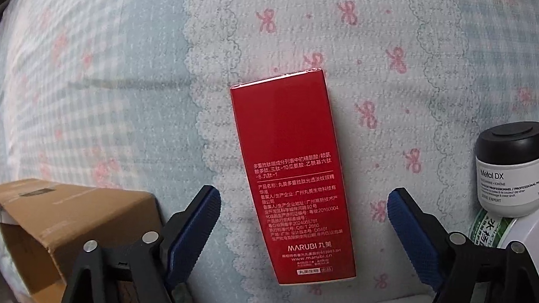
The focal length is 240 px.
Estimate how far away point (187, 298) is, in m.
0.145
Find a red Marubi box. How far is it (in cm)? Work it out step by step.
Position in the image: (282, 115)
Endpoints: (250, 188), (341, 172)
Size in pixels = √((341 - 250)² + (188 - 172)²) = 92 px
Actual size ≈ 4.0 cm
Distance = focal length × actual size / size in pixels = 240 × 4.0 / 92 = 10.4 cm
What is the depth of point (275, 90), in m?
0.095
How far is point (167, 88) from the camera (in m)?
0.137
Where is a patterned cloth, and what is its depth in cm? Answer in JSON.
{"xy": [440, 10], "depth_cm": 12.2}
